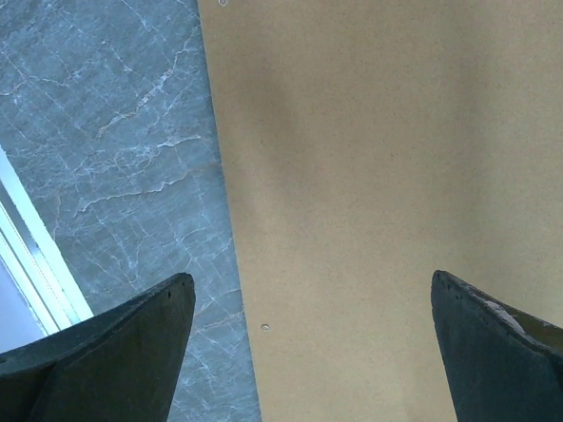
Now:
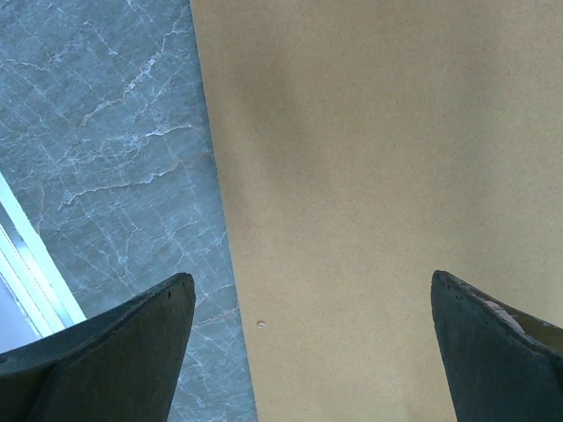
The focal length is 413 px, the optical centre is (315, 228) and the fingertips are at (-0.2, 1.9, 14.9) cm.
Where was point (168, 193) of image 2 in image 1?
[178, 201]
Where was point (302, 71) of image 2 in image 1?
[305, 86]
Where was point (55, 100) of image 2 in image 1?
[73, 113]
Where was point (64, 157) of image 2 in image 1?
[80, 167]
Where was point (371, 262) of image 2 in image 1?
[371, 267]
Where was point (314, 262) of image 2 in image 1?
[316, 267]
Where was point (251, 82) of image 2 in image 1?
[257, 96]
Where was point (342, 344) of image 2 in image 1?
[344, 347]
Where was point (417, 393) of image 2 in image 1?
[417, 396]
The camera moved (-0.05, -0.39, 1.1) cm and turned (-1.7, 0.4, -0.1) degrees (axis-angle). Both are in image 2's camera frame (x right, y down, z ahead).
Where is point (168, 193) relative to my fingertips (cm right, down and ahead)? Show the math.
Same point in image 1: (178, 201)
Lens distortion: small
With the camera's turn undone = (178, 201) rotated by (1.7, -0.4, 0.1) degrees = (175, 188)
Parallax in x = 175 - 168 = 7 px, too small to triangulate
Depth ≈ 22.8 cm
Right of the camera = (x - centre x) · depth / focal length = (168 - 315) · 22.8 / 413 = -8.1 cm
Down from the camera = (y - centre y) · depth / focal length = (193 - 228) · 22.8 / 413 = -1.9 cm
From the fingertips = (right, down, depth) - fingertips = (-8.1, -1.9, 22.8) - (-0.2, 1.9, 14.9) = (-7.9, -3.8, 7.9) cm
If I closed now, would that point be between the fingertips? no
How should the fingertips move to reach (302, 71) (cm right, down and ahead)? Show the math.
Same point in image 1: (305, 86)
Lens distortion: small
With the camera's turn undone = (305, 86) rotated by (1.7, -0.4, 0.1) degrees = (302, 72)
Parallax in y = 72 - 71 = 1 px, too small to triangulate
Depth ≈ 20.0 cm
Right of the camera = (x - centre x) · depth / focal length = (302 - 315) · 20.0 / 413 = -0.6 cm
Down from the camera = (y - centre y) · depth / focal length = (71 - 228) · 20.0 / 413 = -7.6 cm
From the fingertips = (right, down, depth) - fingertips = (-0.6, -7.6, 20.0) - (-0.2, 1.9, 14.9) = (-0.4, -9.5, 5.1) cm
If I closed now, would that point be between the fingertips? no
